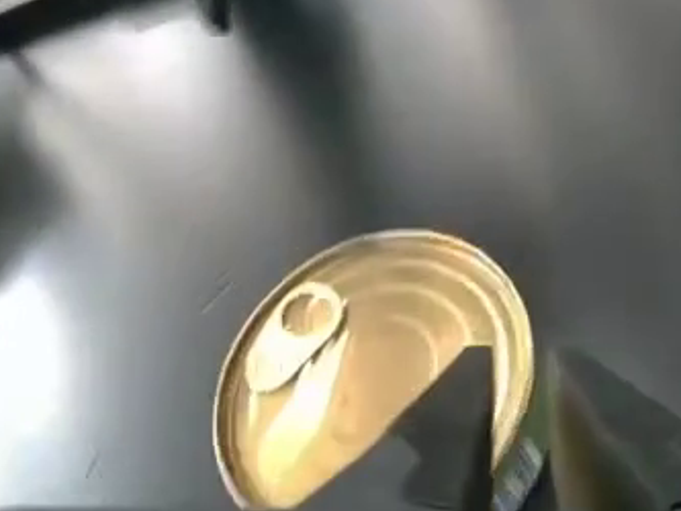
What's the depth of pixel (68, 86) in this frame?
0.399 metres
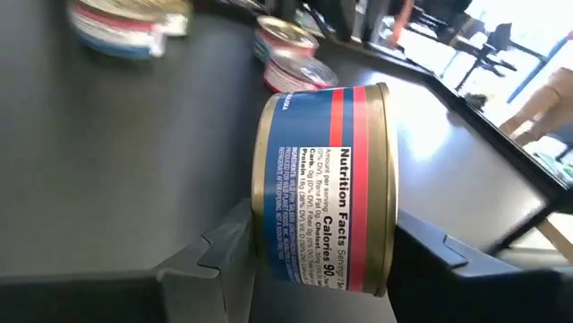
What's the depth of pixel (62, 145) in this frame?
0.186 metres
